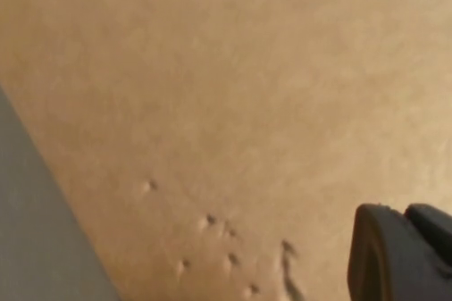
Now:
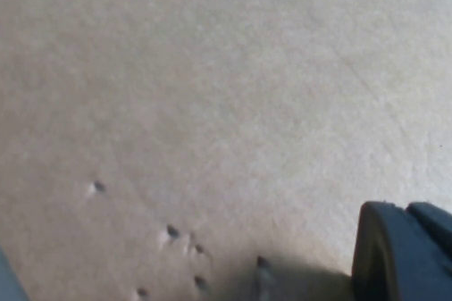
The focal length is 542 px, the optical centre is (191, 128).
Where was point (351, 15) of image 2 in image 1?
[376, 40]
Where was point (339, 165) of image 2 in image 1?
[359, 168]
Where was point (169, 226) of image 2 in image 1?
[208, 215]
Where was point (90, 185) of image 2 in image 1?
[146, 184]
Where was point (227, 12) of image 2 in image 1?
[260, 44]
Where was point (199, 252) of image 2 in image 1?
[232, 235]
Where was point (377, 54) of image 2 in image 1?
[400, 73]
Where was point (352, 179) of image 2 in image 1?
[370, 179]
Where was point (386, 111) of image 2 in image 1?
[406, 122]
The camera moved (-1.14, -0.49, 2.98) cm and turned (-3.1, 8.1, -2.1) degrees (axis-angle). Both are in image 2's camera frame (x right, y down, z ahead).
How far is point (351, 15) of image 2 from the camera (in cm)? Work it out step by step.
In image 1: (376, 40)
Lens distortion: small
Corrected for the turn = (376, 40) rotated by (3.1, -8.1, 2.1) degrees = (299, 19)
Shift in x = 299 − 351 = -52 px
Pixels from centre = 299 − 191 = 108 px
Depth = (focal length × move right − pixels from centre × move ahead) ÷ shift = (542 × (-1.14) − 108 × 2.98) ÷ (-52) = (-617.88 − 321.84) ÷ (-52) = -939.72 ÷ (-52) = 18.1 cm
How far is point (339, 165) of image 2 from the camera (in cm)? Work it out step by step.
In image 1: (359, 168)
Lens distortion: small
Corrected for the turn = (359, 168) rotated by (3.1, -8.1, 2.1) degrees = (277, 142)
Shift in x = 277 − 339 = -62 px
Pixels from centre = 277 − 191 = 86 px
Depth = (focal length × move right − pixels from centre × move ahead) ÷ shift = (542 × (-1.14) − 86 × 2.98) ÷ (-62) = (-617.88 − 256.28) ÷ (-62) = -874.16 ÷ (-62) = 14.1 cm
